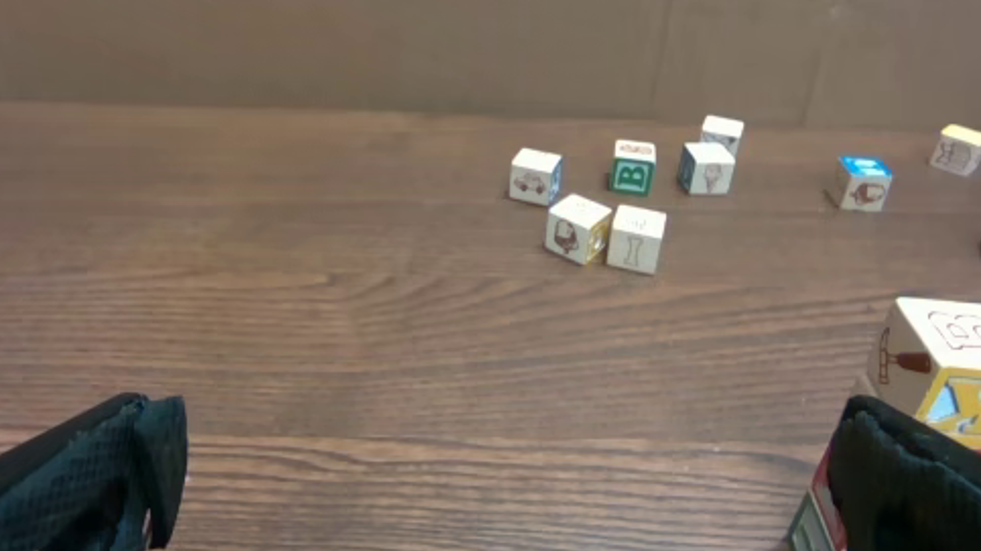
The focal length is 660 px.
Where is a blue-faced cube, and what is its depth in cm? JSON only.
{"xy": [632, 153], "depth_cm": 48.9}
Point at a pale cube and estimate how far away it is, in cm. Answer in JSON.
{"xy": [636, 224], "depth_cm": 40.5}
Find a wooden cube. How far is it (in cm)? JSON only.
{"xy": [579, 216], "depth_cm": 41.0}
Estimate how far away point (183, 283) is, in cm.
38.7
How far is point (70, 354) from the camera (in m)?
0.333
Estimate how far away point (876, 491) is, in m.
0.082
